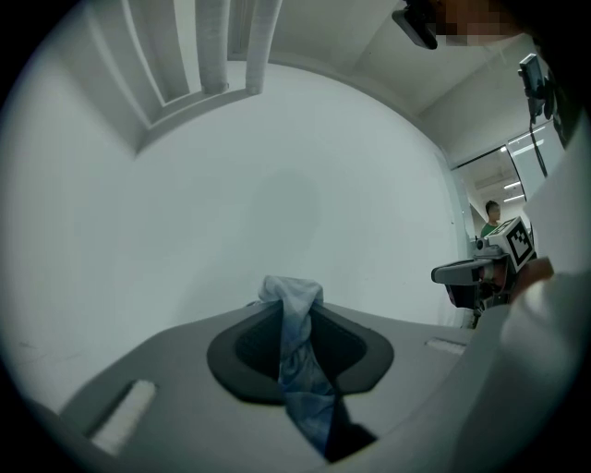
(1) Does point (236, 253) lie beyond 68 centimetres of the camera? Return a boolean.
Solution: False
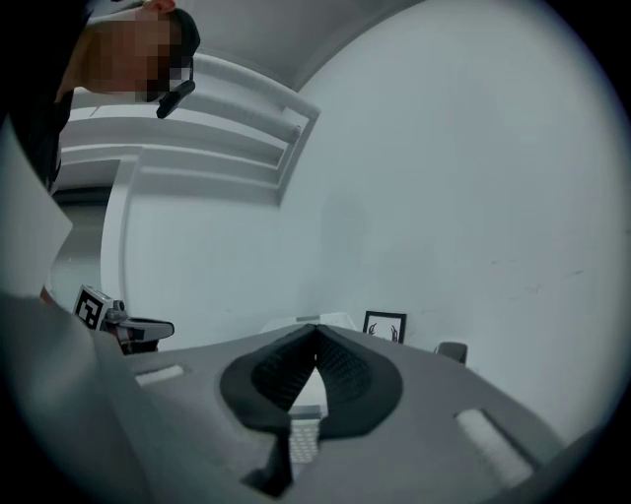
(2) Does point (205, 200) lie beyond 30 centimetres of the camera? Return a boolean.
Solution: True
